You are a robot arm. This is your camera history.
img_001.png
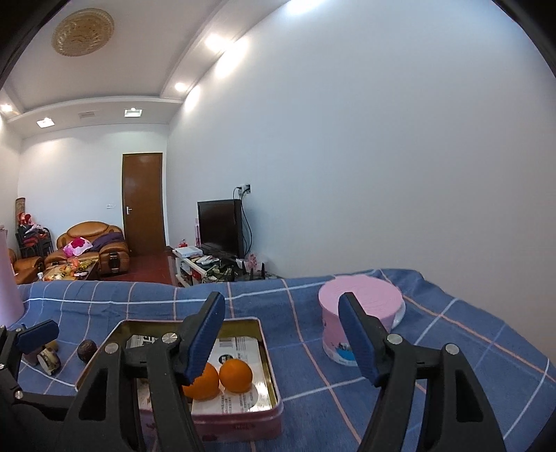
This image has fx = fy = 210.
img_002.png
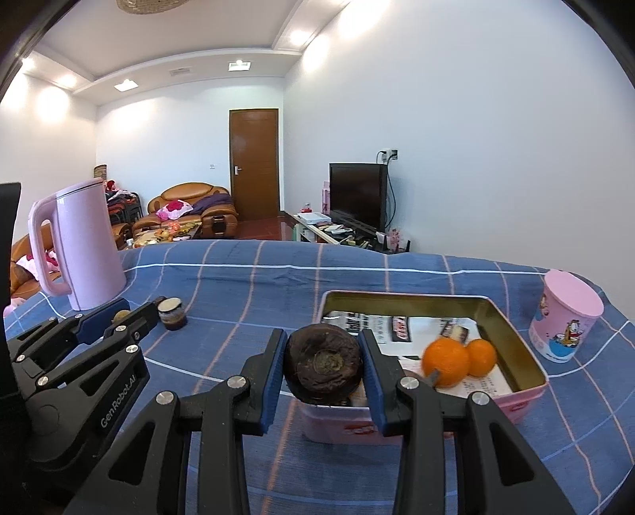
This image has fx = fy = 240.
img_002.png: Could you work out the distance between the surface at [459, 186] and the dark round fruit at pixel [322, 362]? 1.28 m
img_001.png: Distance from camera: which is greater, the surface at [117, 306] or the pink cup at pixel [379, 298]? The surface at [117, 306]
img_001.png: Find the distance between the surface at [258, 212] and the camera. 1.58 m
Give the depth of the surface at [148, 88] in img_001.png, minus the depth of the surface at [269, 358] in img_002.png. 2.20 m
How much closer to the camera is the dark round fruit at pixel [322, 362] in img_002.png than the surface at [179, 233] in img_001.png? 3.15 m
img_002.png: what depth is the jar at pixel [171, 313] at 0.25 m
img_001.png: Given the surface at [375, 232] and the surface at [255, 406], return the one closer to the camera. The surface at [255, 406]
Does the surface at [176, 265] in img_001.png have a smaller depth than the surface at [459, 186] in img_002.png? No
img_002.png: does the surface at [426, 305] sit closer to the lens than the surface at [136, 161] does Yes
